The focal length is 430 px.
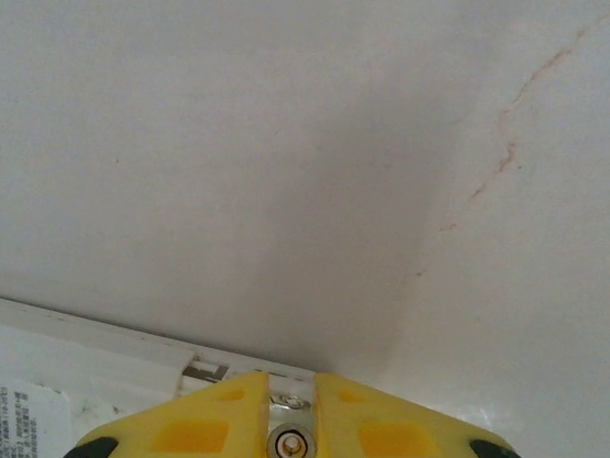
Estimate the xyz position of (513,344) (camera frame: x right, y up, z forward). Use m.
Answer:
(0.047, -0.026, 0.099)

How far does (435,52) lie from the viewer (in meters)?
0.091

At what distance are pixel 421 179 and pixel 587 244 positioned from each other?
3.7cm

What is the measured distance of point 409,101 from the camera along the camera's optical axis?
0.305 feet

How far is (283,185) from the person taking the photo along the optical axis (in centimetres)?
10.0

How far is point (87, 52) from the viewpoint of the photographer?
3.99 inches

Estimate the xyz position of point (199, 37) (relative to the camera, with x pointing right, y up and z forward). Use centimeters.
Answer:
(-2.4, 4.3, 9.7)

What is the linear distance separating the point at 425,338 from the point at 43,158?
10.6 cm

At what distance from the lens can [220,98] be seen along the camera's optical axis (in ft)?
0.324

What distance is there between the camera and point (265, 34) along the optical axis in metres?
0.095

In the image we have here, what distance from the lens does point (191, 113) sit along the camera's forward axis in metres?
0.100

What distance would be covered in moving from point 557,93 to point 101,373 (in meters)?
0.116

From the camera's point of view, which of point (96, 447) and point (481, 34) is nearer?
point (96, 447)

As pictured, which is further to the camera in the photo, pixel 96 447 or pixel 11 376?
pixel 11 376

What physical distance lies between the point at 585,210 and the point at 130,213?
4.08 inches

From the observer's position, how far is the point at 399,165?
0.314 ft

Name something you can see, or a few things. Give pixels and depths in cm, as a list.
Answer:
- battery (290, 448): 8.9 cm
